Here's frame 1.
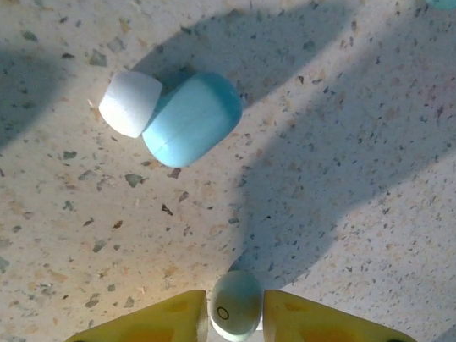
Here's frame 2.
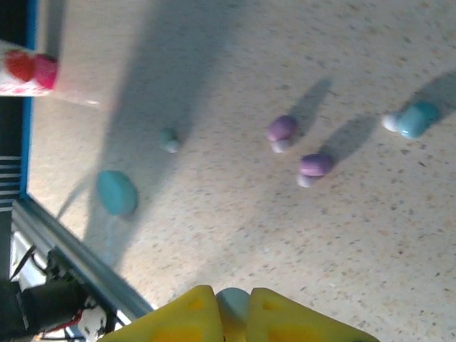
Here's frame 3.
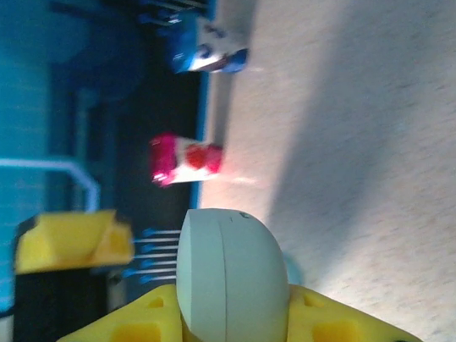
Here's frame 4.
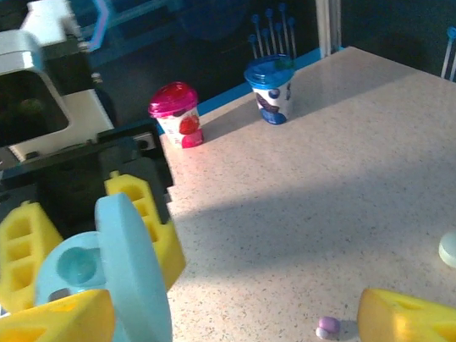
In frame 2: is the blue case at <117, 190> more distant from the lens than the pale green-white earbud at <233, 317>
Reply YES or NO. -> YES.
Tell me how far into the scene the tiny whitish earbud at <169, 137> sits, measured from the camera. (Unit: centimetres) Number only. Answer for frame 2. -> 33.0
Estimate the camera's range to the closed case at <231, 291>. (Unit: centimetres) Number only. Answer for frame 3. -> 7.3
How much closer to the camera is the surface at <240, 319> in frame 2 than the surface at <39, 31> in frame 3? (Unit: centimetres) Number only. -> 53.1
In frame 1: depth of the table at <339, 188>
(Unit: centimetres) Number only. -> 11.0
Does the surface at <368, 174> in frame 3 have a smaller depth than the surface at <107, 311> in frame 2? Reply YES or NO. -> YES.
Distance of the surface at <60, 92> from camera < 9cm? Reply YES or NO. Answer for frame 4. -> NO.
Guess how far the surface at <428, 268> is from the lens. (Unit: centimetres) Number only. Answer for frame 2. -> 18.8
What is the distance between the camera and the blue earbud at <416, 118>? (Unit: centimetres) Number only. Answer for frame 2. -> 17.9
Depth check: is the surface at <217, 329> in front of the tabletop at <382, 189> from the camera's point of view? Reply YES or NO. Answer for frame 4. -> YES.
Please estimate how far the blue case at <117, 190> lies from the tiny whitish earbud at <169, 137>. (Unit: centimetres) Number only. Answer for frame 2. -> 9.1
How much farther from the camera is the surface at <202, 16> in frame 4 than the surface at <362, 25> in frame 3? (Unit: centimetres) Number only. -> 41.4
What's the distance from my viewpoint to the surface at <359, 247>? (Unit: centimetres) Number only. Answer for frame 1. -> 12.9
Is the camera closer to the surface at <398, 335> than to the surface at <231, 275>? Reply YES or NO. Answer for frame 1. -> YES.
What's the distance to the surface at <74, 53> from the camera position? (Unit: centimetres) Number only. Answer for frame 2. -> 48.2
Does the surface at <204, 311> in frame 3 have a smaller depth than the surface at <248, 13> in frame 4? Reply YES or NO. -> YES.
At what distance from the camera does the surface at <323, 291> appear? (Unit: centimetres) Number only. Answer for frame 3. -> 33.8
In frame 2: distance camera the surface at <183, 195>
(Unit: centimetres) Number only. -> 33.1
